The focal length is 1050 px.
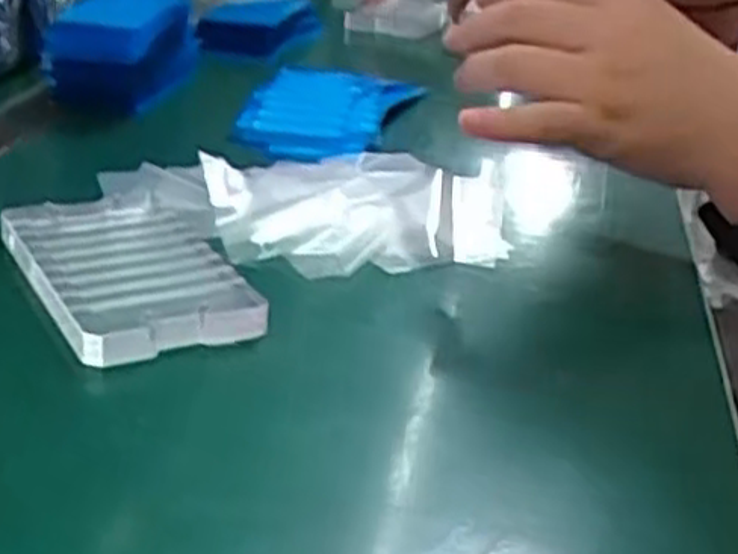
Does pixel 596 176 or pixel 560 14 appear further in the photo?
pixel 596 176

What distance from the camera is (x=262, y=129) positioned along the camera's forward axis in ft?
1.897

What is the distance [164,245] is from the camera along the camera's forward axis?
1.380 ft

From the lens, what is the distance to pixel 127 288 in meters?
0.385

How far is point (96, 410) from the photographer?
0.333 m

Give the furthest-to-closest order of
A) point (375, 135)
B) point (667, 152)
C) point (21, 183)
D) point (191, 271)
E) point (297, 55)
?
point (297, 55), point (375, 135), point (21, 183), point (667, 152), point (191, 271)

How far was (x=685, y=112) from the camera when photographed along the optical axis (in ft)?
1.401

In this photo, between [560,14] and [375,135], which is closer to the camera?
[560,14]

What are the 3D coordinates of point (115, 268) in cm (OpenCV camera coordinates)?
(-9.7, -0.3, 40.0)

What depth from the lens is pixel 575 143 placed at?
0.453 m

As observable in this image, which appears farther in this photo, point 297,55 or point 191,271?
point 297,55

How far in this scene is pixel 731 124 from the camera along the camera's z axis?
1.414 feet

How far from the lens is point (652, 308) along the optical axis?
0.446 m

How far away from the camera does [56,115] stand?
581 millimetres

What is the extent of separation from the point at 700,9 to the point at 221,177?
0.506 metres

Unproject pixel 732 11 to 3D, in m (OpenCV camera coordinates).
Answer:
(0.296, -0.216, 0.858)

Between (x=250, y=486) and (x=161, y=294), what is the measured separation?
0.102 m

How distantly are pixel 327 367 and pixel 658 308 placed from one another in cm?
15.8

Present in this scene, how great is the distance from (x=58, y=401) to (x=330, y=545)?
0.349ft

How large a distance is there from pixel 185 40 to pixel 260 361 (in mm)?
359

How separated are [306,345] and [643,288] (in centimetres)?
16.2

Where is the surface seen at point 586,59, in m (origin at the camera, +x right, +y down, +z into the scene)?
(0.090, -0.090, 0.435)

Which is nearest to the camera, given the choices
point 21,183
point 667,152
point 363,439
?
point 363,439
